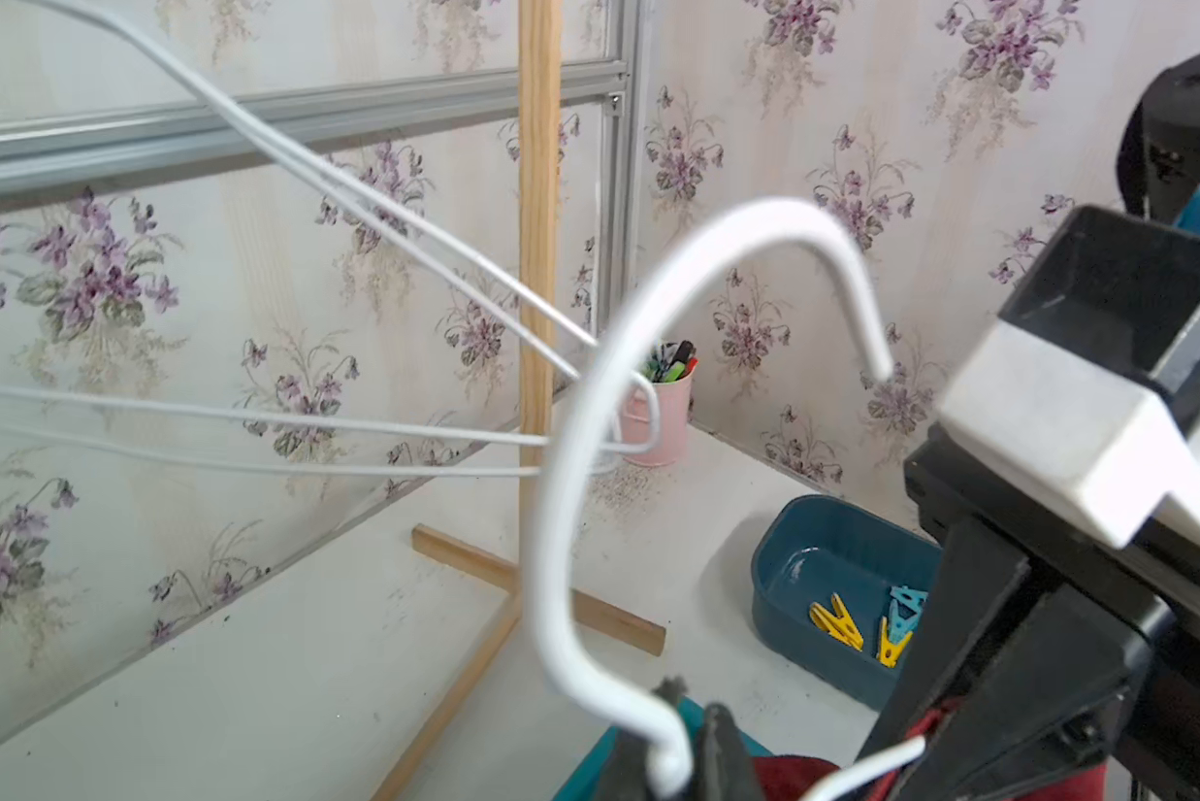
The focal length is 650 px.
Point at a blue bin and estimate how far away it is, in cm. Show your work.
Position in the image: (831, 549)
Edge pixels: (801, 666), (873, 516)
Span in pixels = √((873 - 801)² + (666 - 516)²) = 166 px
Actual span ≈ 16.7 cm
Depth = focal length × actual span / span in pixels = 650 × 16.7 / 166 = 65.4 cm
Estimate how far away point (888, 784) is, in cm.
16.0
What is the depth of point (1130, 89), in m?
0.560
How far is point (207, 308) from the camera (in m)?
0.534
